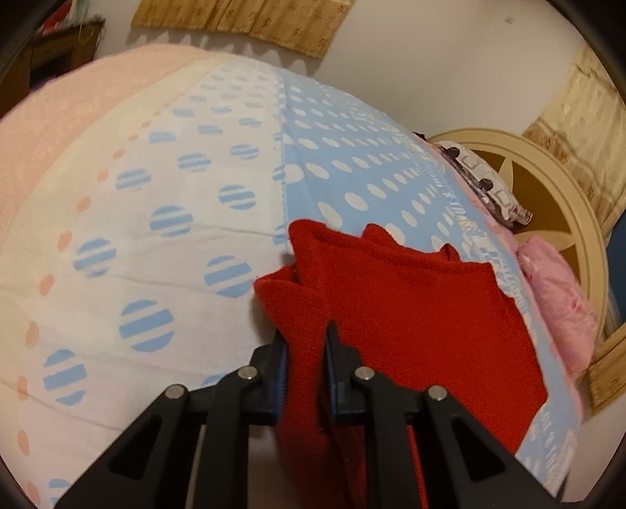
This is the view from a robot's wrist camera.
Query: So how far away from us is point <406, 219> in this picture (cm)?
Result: Close to 27.7 cm.
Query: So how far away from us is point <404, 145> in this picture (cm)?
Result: Close to 58.4 cm.
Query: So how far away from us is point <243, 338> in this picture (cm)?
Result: Close to 11.1 cm.
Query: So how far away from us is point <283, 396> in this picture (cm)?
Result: Close to 7.6 cm.
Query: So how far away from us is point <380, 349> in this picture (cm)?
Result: Close to 13.5 cm.
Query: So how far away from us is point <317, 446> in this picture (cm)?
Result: Close to 8.1 cm.
